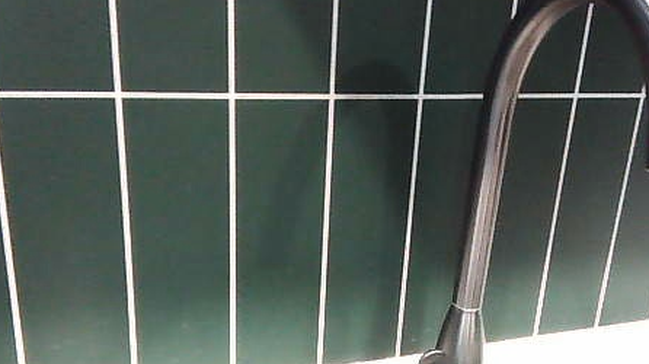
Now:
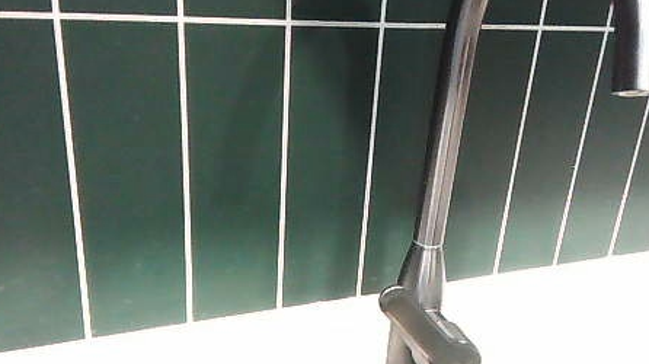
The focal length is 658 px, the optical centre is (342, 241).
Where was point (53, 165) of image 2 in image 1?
[109, 231]
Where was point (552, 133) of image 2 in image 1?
[590, 195]
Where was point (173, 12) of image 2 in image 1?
[225, 89]
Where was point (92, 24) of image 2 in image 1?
[150, 101]
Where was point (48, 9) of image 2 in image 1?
[111, 89]
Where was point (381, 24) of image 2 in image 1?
[420, 95]
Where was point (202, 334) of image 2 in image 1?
out of view
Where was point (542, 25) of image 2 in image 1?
[577, 93]
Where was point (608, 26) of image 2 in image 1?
[644, 95]
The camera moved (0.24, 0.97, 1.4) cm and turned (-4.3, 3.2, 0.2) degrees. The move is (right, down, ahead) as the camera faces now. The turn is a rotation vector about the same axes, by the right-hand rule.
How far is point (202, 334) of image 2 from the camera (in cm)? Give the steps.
In image 1: out of view, so can't triangulate
Depth by eye: about 54.3 cm
